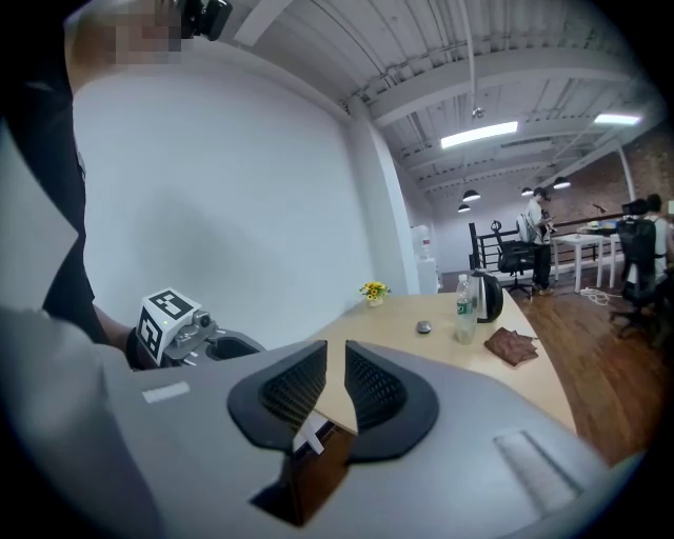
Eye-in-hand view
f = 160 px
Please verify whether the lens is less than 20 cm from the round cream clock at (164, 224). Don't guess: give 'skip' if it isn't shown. skip
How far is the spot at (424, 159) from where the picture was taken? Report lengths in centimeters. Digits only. 267.5
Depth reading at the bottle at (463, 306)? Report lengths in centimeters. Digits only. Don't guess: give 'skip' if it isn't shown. 52.4
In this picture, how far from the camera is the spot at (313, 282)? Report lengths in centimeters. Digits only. 90.3
